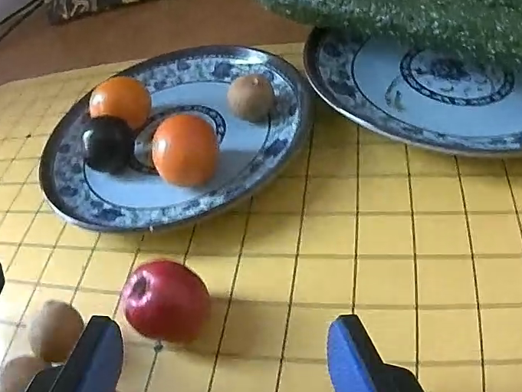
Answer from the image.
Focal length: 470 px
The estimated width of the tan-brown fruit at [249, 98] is 2.3 centimeters.
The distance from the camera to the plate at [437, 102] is 22.2 centimeters.
